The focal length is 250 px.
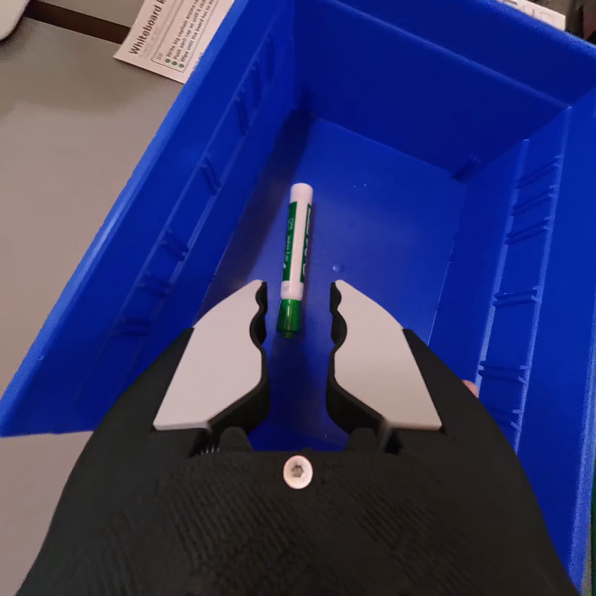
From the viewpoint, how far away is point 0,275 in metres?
0.181

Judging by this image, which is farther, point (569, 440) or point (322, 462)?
point (569, 440)

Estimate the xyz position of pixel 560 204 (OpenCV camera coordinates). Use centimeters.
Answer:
(15.7, -5.6, 15.0)

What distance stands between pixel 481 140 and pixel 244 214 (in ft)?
0.671

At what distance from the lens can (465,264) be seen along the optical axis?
20.4 centimetres

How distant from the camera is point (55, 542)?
44 millimetres

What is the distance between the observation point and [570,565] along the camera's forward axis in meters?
0.094

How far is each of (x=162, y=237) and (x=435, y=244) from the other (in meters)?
0.217

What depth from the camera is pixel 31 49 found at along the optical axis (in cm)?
21.4

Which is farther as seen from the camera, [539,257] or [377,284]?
[377,284]

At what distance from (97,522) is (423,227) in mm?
258

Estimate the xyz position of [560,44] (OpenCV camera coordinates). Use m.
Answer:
(0.153, -0.147, 0.145)

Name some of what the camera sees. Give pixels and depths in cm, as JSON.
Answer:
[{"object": "green-capped white marker", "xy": [296, 255], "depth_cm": 18.7}, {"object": "blue bin", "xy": [403, 106], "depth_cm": 20.2}]

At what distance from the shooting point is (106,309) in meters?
0.106

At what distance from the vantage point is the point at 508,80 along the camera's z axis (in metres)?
0.167

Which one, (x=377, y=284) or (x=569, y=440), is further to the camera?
(x=377, y=284)

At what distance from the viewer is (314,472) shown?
0.050m

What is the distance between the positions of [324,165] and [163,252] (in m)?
0.166
